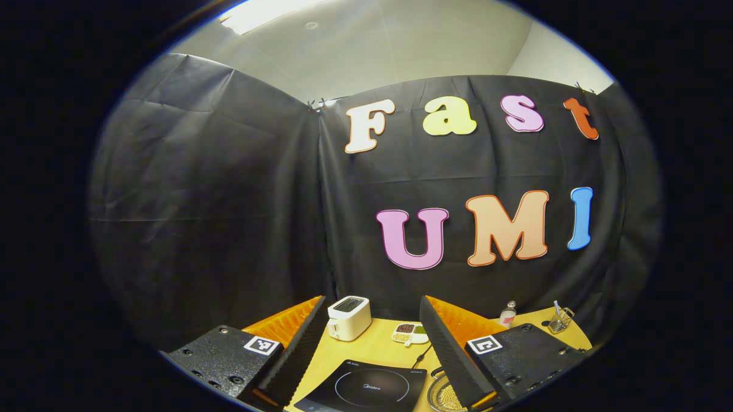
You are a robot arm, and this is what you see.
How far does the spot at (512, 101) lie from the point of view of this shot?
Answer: Roughly 570 mm from the viewpoint.
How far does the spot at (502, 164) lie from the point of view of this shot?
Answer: Roughly 611 mm from the viewpoint.
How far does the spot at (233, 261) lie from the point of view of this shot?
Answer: Roughly 501 mm from the viewpoint.
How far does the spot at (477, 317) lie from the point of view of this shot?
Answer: Roughly 95 mm from the viewpoint.
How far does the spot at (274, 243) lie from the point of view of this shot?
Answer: Roughly 669 mm from the viewpoint.
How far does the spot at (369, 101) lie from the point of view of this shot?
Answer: Roughly 918 mm from the viewpoint.
